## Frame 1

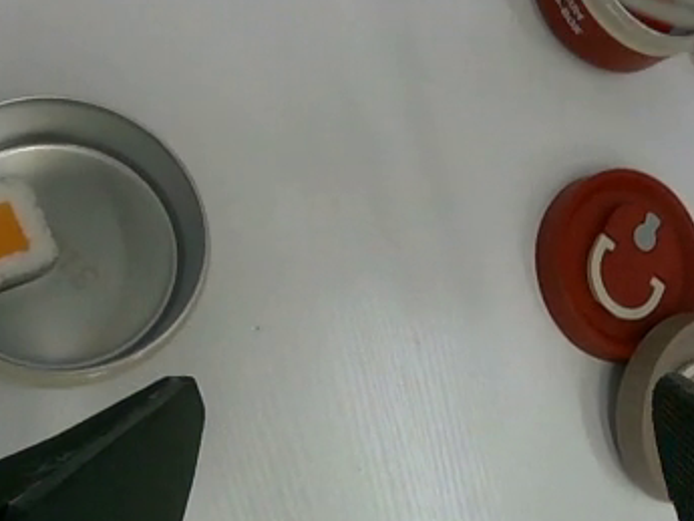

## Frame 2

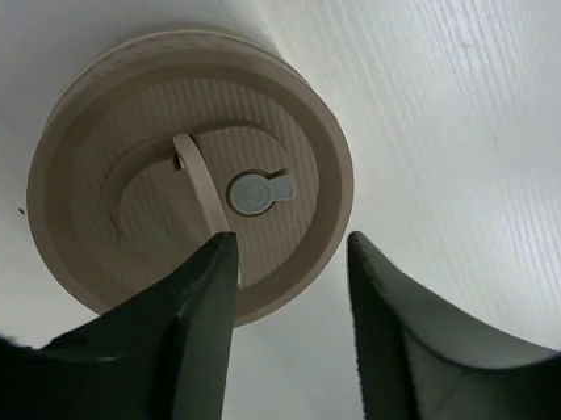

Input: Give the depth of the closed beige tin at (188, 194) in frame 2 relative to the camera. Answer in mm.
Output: 180 millimeters
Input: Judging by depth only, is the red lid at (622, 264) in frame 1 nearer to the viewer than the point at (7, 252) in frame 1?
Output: no
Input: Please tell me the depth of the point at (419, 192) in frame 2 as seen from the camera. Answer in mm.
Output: 276 millimeters
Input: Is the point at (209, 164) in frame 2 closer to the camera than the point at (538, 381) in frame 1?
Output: yes
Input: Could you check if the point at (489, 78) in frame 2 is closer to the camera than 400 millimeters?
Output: yes
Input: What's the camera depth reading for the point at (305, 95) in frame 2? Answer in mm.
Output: 186 millimeters
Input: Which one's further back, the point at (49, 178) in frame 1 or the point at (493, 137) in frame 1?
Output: the point at (493, 137) in frame 1
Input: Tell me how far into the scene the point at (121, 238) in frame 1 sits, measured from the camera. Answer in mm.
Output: 363 millimeters
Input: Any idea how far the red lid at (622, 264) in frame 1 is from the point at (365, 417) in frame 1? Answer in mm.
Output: 181 millimeters
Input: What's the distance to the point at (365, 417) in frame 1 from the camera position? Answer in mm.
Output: 398 millimeters
